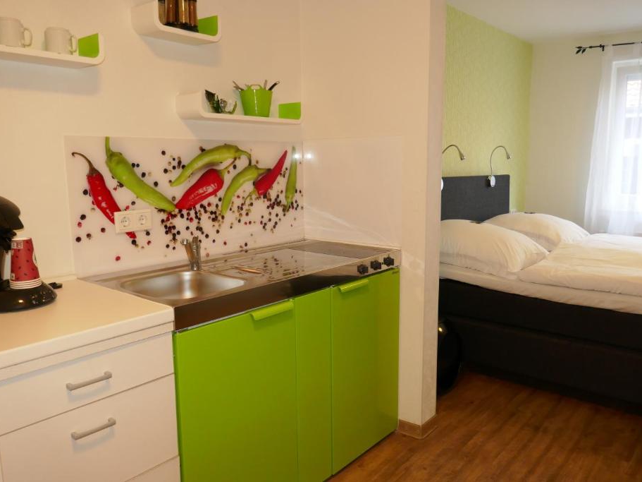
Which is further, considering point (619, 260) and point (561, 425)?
point (619, 260)

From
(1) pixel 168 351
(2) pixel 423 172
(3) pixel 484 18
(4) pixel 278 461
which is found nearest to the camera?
(1) pixel 168 351

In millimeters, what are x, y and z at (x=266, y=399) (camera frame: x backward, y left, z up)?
(-1893, 195, -561)

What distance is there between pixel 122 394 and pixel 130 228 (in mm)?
812

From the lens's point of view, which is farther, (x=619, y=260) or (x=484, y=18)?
(x=484, y=18)

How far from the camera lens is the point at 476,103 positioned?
4329 mm

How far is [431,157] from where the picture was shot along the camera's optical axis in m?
2.41

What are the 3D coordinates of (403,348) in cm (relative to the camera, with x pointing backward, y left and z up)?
(-258, -40, -52)

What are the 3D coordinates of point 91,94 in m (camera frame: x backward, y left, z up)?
(-1.95, 0.83, 0.53)

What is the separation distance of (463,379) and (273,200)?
1.62 m

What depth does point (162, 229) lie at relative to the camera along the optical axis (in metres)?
2.23

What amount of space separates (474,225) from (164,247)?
1.98 metres

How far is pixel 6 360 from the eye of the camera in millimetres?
1222

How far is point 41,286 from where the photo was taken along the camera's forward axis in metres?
1.62

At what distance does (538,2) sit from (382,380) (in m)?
2.92

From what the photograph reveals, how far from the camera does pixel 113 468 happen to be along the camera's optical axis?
147cm

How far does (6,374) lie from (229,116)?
4.47 ft

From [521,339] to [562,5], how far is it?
2480mm

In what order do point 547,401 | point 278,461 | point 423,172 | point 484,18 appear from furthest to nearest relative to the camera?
point 484,18, point 547,401, point 423,172, point 278,461

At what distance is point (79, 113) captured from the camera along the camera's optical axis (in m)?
1.92

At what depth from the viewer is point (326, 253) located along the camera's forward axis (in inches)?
99.9

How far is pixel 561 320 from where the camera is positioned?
2.86 m

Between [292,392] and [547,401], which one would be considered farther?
[547,401]
